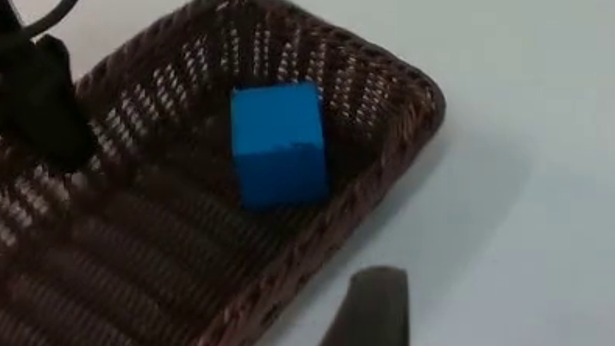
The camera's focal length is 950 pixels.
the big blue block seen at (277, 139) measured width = 4.9 centimetres.
